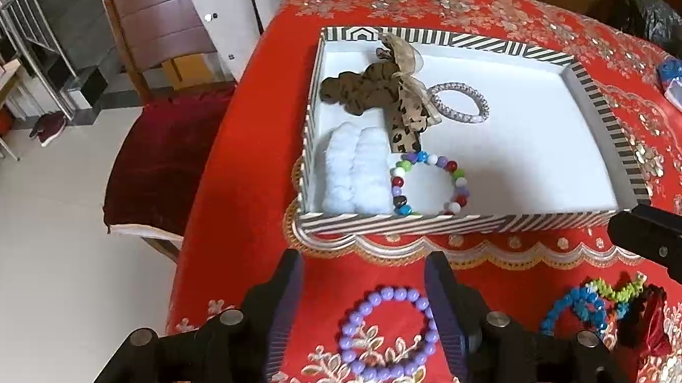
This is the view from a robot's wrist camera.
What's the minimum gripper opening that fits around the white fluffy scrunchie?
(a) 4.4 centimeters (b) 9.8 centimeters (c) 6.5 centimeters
(a)
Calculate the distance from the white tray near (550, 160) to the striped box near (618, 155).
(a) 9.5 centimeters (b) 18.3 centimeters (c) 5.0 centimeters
(a)
